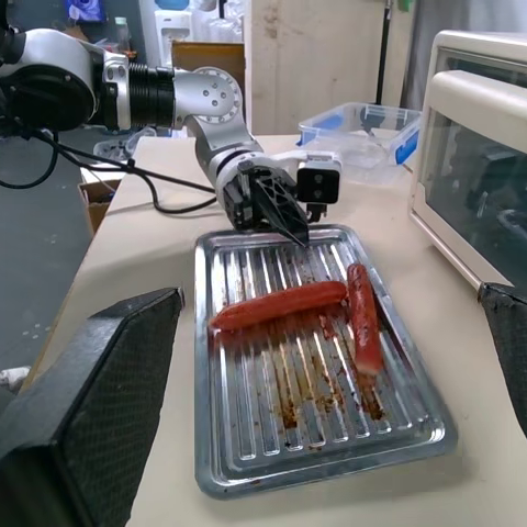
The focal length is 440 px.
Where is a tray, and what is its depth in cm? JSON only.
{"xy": [286, 417], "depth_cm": 26.4}
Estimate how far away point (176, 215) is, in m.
0.466
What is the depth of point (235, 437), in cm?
25.0
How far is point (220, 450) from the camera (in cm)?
24.1
